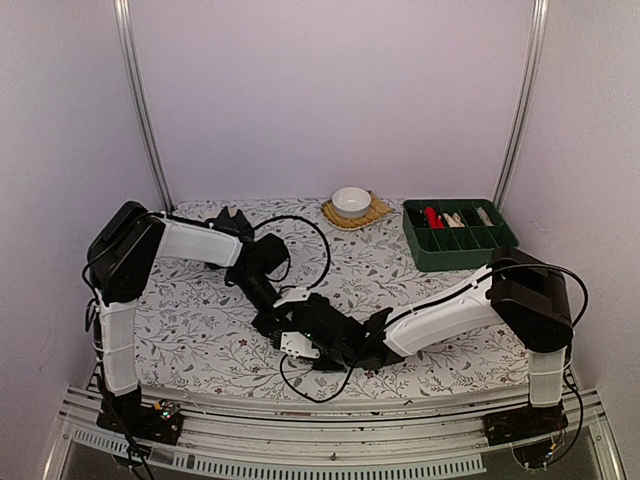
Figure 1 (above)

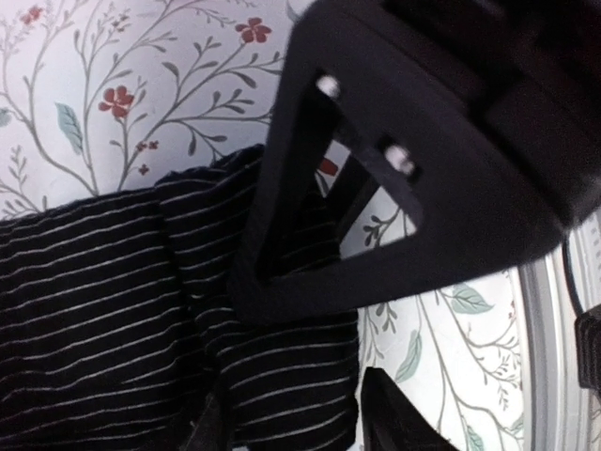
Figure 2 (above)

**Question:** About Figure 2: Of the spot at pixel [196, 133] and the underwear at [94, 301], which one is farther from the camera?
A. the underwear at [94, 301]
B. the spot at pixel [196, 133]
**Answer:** B. the spot at pixel [196, 133]

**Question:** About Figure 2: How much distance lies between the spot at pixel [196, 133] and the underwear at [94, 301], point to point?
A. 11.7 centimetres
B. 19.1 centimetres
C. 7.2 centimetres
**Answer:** C. 7.2 centimetres

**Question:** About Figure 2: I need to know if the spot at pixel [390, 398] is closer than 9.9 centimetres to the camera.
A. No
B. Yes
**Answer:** B. Yes

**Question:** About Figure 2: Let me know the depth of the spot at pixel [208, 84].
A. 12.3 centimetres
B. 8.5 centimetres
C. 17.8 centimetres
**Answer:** A. 12.3 centimetres

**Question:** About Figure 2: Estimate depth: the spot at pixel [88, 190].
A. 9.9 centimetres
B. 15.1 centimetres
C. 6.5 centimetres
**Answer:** A. 9.9 centimetres

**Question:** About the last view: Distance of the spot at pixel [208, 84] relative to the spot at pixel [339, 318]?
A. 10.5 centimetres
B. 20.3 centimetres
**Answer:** A. 10.5 centimetres

